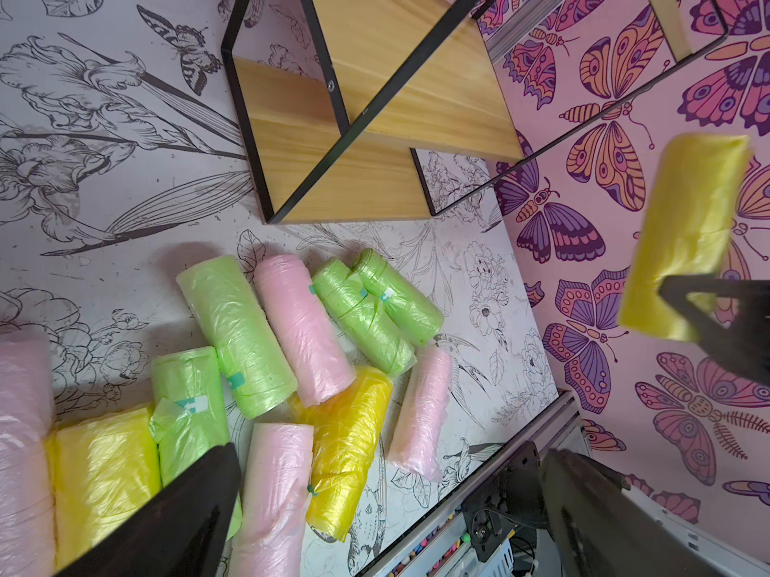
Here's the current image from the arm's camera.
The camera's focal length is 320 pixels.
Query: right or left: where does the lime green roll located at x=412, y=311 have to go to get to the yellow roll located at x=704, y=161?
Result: right
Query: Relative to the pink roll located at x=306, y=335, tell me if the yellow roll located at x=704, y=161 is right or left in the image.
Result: right
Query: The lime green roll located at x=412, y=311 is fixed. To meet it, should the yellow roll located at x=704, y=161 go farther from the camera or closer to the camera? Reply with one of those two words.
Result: farther
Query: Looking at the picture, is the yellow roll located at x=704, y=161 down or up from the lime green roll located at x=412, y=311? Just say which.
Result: up
